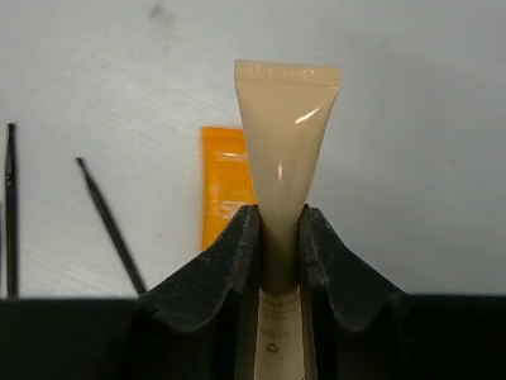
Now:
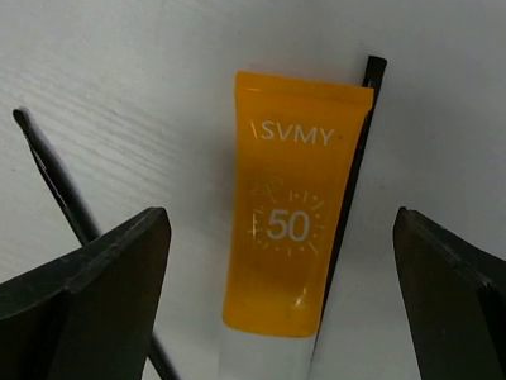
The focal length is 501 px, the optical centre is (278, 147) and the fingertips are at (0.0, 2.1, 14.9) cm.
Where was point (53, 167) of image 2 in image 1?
[96, 188]
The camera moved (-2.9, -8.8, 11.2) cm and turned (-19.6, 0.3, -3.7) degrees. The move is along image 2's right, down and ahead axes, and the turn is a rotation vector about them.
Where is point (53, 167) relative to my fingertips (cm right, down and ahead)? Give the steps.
In image 1: (96, 188)
Lens distortion: small
With the camera's turn undone = (96, 188) rotated by (19.6, -0.3, 3.7) degrees = (90, 1)
Parallax in y = 1 - 167 = -166 px
Pixels from centre = 1 - 147 = -146 px
Depth = (focal length · move down - pixels from centre · move ahead) / parallax = (501 · (-8.8) - (-146) · 11.2) / (-166) = (-4408.8 - (-1635.2)) / (-166) = -2773.6 / (-166) = 16.7 cm
Right of the camera = (x - centre x) · depth / focal length = (53 - 278) · 16.7 / 501 = -7.5 cm
Down from the camera = (y - centre y) · depth / focal length = (167 - 147) · 16.7 / 501 = 0.7 cm
From the fingertips = (right, down, depth) - fingertips = (-7.5, 0.7, 16.7) - (0.0, 2.1, 14.9) = (-7.5, -1.4, 1.8) cm
If I closed now, would that point be between the fingertips? no
